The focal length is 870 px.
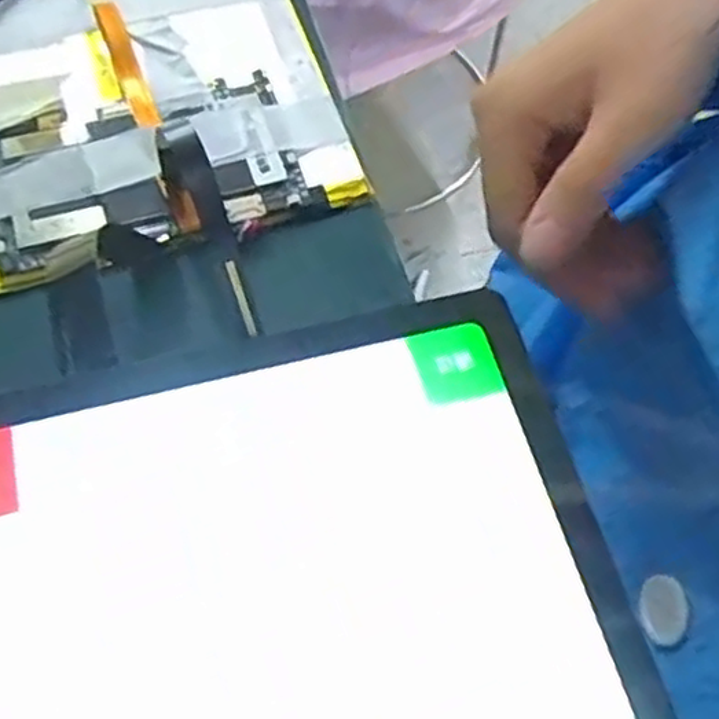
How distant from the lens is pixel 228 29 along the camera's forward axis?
0.29 m

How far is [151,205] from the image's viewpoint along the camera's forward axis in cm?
25.9

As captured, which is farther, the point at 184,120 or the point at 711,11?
the point at 184,120

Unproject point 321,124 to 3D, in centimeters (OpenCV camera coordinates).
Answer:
(-1.3, -7.7, 27.8)

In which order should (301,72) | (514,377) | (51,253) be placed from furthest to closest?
(301,72), (51,253), (514,377)

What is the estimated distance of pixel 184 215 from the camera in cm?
25.7

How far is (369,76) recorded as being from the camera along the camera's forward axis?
86.8 cm

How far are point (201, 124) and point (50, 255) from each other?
0.06m

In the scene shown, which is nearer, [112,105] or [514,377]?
[514,377]

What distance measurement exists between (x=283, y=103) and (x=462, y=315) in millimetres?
106

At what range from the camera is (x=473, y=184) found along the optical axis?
116.6 centimetres

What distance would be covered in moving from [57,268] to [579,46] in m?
0.17

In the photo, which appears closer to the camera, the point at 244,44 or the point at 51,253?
the point at 51,253

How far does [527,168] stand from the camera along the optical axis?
25.4 centimetres

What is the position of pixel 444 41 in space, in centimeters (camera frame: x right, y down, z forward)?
(9.2, -34.4, 91.5)

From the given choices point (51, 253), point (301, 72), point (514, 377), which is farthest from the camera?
point (301, 72)

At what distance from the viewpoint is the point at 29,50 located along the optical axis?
0.28m

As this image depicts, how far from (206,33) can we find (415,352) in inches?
5.81

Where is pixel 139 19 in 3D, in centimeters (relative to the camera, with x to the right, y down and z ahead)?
(-7.6, -11.7, 29.2)

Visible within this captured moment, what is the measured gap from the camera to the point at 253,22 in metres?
0.29

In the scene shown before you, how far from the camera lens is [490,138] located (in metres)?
0.26

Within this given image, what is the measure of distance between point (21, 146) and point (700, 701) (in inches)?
10.00

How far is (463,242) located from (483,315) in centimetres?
93.0
